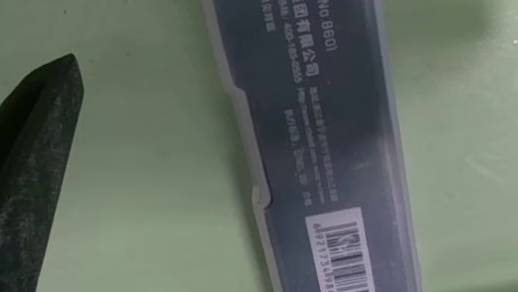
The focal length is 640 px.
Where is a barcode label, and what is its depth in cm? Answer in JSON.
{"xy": [337, 233], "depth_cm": 14.8}
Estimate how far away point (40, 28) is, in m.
0.144
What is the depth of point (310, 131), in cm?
13.8
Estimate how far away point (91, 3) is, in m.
0.142
